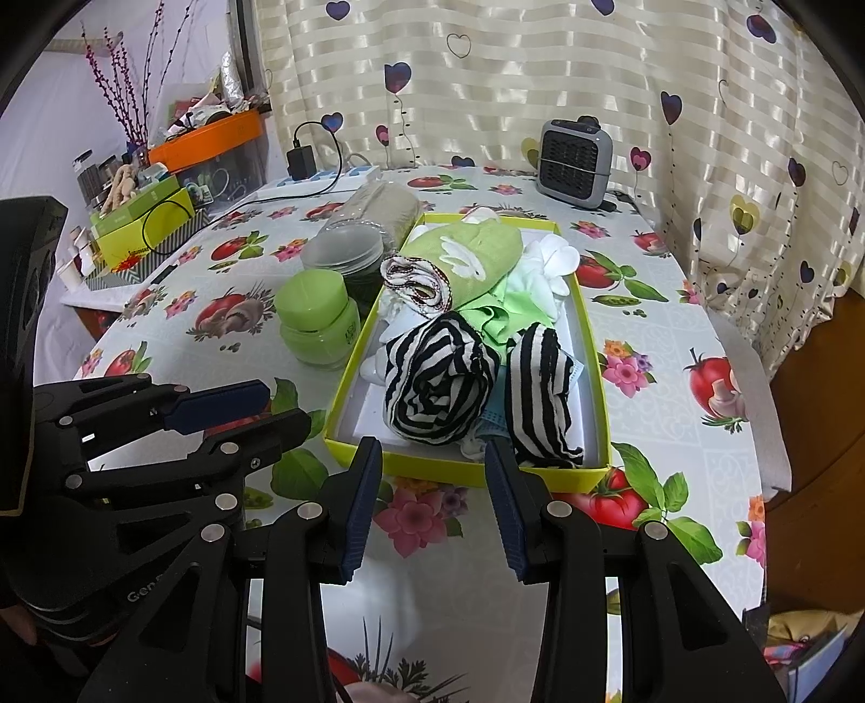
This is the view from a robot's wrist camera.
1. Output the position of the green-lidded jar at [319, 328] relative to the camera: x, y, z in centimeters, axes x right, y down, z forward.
[-7.4, -2.3, 21.2]
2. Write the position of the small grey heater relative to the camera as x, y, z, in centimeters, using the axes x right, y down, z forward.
[21.5, -29.8, 39.5]
